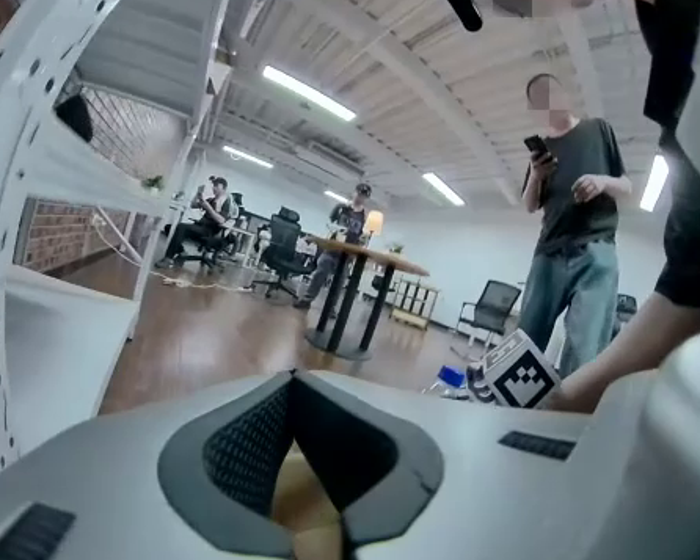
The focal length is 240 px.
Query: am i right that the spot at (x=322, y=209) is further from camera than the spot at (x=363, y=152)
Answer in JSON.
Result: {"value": true}
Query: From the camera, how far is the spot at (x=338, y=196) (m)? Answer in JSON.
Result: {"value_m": 5.05}
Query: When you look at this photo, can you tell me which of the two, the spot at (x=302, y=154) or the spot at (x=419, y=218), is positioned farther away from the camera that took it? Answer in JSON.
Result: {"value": "spot at (x=419, y=218)"}
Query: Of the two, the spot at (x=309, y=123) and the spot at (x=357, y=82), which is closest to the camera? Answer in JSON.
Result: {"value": "spot at (x=357, y=82)"}
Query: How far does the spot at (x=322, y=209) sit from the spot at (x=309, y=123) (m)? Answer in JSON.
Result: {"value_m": 1.90}
